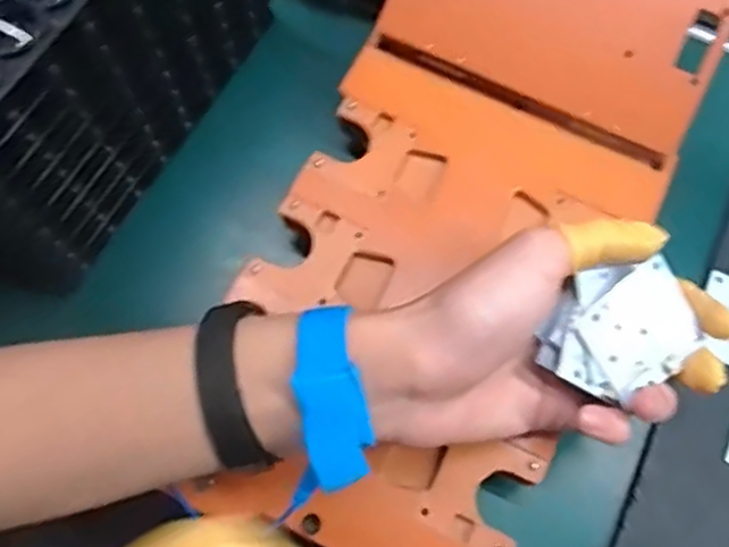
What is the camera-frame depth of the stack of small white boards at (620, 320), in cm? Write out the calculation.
Edges: (537, 364), (681, 285)
Actual span parallel to the image plane: about 6.6 cm
Apparent span = sqrt((681 - 537)^2 + (364 - 285)^2) = 164 px
Focal length: about 760 px
Distance = focal length * actual span / apparent span = 760 * 6.6 / 164 = 30.6 cm
